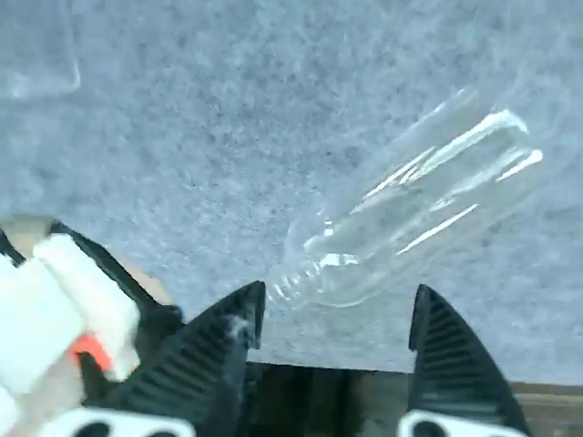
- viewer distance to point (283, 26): 14.8 cm.
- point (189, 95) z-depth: 16.5 cm.
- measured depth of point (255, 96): 16.1 cm.
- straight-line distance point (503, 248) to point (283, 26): 12.2 cm.
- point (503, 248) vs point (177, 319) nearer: Point (503, 248).
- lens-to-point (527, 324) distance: 18.1 cm.
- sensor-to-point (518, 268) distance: 17.1 cm.
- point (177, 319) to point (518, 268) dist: 16.8 cm.
